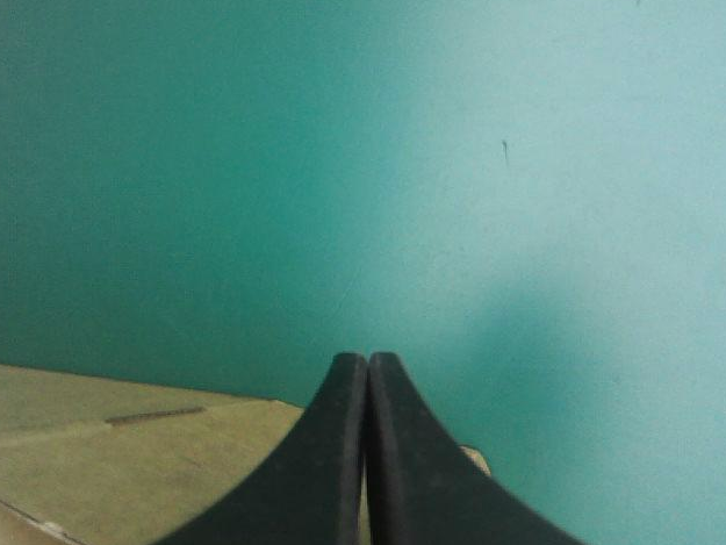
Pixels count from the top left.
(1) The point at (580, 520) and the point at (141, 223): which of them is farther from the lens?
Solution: The point at (141, 223)
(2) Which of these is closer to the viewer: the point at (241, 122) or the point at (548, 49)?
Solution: The point at (548, 49)
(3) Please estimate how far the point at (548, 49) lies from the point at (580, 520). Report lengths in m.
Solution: 0.213 metres
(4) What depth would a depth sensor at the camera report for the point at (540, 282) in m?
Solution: 0.265 metres
